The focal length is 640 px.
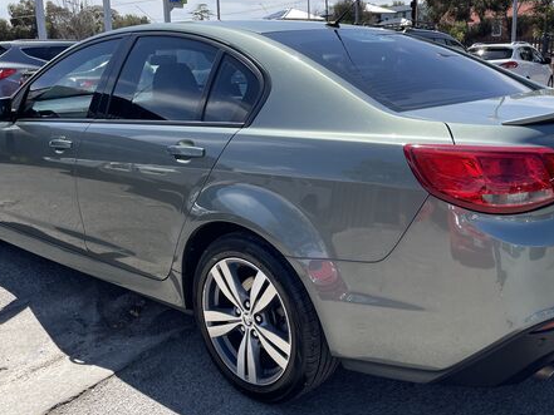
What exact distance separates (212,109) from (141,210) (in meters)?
0.60

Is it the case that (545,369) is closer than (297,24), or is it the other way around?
(545,369)

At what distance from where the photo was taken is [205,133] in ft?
8.94

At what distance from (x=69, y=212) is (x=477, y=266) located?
235 cm

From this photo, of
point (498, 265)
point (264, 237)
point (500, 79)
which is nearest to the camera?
point (498, 265)

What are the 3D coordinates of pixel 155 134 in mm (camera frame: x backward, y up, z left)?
(-2943, 334, 556)

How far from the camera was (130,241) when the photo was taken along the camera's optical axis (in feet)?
10.3

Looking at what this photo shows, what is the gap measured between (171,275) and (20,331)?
1.11 m

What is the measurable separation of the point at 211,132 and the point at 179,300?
818 mm

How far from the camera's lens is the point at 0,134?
4.08 metres

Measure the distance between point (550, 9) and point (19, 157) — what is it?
53815mm

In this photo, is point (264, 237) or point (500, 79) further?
point (500, 79)

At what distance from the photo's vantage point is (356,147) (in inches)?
87.2

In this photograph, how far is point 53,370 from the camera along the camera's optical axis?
310cm

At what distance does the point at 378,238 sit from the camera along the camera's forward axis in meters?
2.14

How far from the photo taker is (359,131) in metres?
2.25

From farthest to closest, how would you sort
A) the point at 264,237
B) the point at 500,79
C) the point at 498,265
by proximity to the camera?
the point at 500,79 → the point at 264,237 → the point at 498,265

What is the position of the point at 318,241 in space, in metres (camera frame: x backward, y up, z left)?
(-2.27, -0.12, -0.15)

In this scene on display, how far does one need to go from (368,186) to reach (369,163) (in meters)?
0.08

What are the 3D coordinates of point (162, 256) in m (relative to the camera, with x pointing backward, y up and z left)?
(-2.96, -0.23, 0.52)

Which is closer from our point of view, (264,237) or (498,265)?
(498,265)

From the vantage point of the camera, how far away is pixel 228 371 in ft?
9.21

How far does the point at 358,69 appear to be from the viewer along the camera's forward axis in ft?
8.59
